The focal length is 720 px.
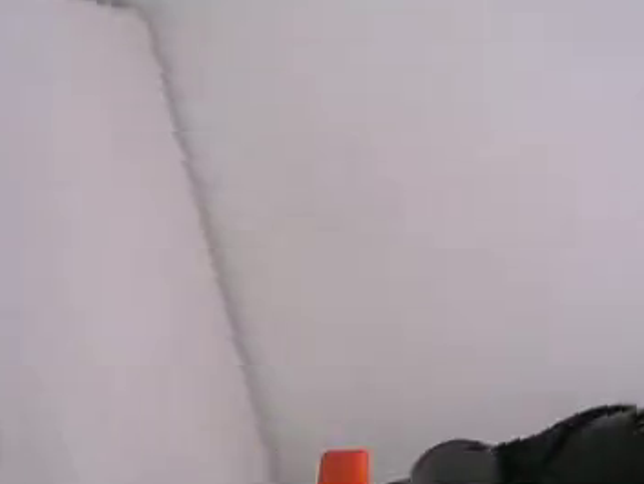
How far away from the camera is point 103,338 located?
27.42 inches

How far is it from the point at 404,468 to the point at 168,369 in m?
0.388

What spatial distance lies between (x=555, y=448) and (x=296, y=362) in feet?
2.403

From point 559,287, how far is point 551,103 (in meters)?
0.234

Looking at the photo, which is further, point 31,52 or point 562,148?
point 562,148

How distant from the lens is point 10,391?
0.553 meters

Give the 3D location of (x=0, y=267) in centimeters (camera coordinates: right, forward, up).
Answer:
(-25.5, 58.1, -2.1)

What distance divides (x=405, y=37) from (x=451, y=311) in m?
0.357

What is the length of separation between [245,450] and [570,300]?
1.585ft

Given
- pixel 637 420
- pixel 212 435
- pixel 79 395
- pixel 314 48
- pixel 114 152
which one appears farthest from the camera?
pixel 314 48

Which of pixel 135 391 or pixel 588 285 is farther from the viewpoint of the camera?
pixel 588 285

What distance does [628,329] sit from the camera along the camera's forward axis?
90.7cm

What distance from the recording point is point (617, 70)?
2.835 ft

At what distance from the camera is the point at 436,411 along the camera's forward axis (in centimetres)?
97.9

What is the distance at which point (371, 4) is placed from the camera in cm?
91.6

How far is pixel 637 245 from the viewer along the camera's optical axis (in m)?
0.889

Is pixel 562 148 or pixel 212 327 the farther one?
pixel 212 327

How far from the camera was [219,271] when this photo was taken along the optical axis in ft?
3.326

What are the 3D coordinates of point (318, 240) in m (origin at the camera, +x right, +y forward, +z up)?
(-0.004, 0.978, 0.001)

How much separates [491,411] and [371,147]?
1.302 feet

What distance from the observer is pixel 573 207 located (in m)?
0.899

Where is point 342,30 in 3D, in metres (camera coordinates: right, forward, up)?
(0.027, 0.929, 0.265)

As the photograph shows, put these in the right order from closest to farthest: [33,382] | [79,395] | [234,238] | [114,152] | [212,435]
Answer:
[33,382]
[79,395]
[114,152]
[212,435]
[234,238]
